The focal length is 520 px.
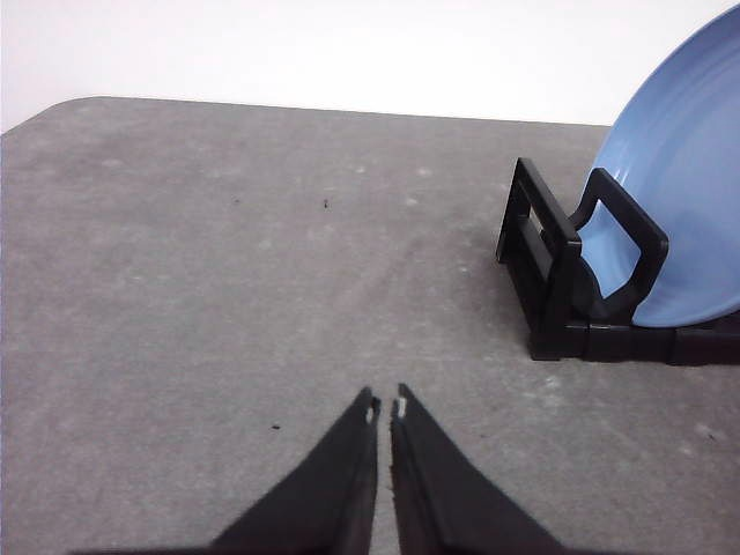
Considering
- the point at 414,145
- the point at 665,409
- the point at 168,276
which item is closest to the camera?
the point at 665,409

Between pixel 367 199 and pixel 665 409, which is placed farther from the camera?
pixel 367 199

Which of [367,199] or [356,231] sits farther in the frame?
[367,199]

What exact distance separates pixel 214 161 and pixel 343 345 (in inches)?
12.47

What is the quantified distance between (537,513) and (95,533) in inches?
7.12

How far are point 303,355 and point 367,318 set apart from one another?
2.04 inches

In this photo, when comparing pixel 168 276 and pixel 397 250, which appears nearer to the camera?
pixel 168 276

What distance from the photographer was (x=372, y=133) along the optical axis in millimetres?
644

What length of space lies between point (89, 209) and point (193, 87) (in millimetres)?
332

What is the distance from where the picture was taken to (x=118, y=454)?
9.42 inches

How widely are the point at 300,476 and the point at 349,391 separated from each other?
0.198 meters

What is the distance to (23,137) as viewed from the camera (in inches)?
22.24

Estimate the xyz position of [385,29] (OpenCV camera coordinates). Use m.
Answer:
(0.001, -0.309, 0.658)

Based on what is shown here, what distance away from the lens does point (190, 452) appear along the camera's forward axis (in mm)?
243

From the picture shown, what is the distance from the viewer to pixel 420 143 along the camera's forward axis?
0.625 meters

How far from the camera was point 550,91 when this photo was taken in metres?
0.697

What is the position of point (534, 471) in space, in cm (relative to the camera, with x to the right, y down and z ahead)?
(7.0, 9.1, 24.6)

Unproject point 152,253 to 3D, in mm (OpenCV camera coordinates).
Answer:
(-170, -17, 384)

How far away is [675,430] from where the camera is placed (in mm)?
273

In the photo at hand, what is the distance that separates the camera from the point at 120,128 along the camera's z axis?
1.979ft

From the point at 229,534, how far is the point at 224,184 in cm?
45.9

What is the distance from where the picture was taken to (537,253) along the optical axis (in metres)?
0.336

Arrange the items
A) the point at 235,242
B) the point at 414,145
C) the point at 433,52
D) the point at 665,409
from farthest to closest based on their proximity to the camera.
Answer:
the point at 433,52
the point at 414,145
the point at 235,242
the point at 665,409
